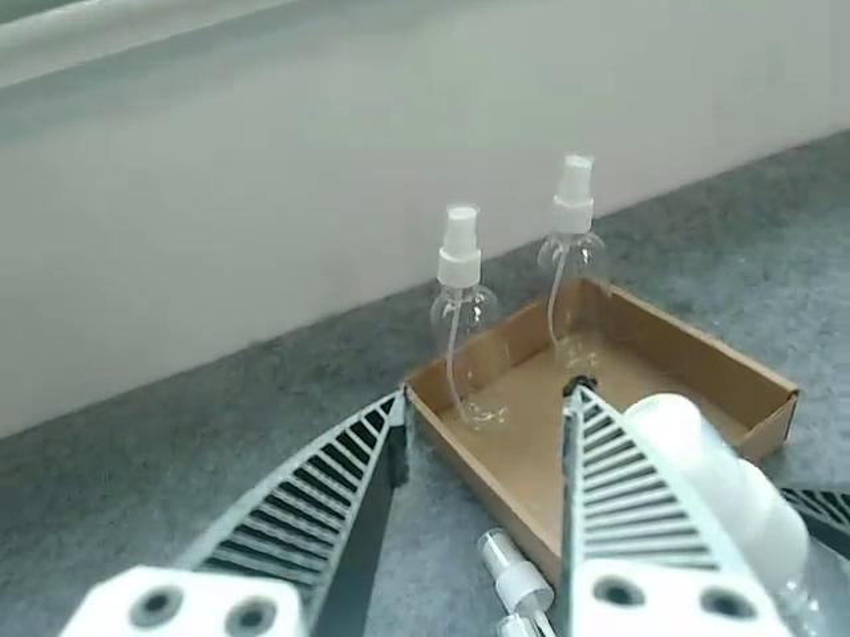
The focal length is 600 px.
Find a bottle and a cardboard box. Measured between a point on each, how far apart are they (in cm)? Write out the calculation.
Bottle: at (465, 311), depth ≈ 32.8 cm
Cardboard box: at (651, 352), depth ≈ 37.7 cm
Gap in the image plane ≈ 12.2 cm
Depth gap = 37.7 - 32.8 = 4.9 cm
Straight-line distance = sqrt(gap in the image plane^2 + depth gap^2) = sqrt(12.2^2 + 4.9^2) = 13.1 cm
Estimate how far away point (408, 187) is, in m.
0.467
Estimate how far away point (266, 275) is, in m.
0.469
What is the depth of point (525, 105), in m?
0.460
